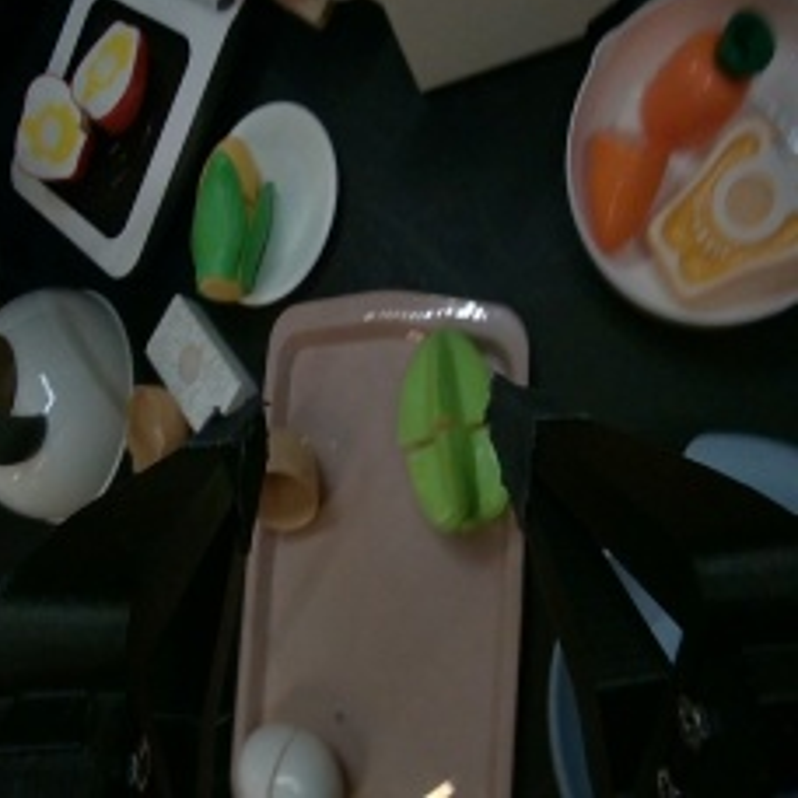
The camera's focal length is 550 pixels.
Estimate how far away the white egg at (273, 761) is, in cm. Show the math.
True size ≈ 4.5 cm
Opposite edges: (239, 761), (334, 761)
Size in pixels = 334 - 239 = 95 px
Distance from the camera = focal length × true size / size in pixels = 550 × 4.5 / 95 = 26.1 cm
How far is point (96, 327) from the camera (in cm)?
34.1
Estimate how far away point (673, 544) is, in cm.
7.5
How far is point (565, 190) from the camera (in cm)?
26.1
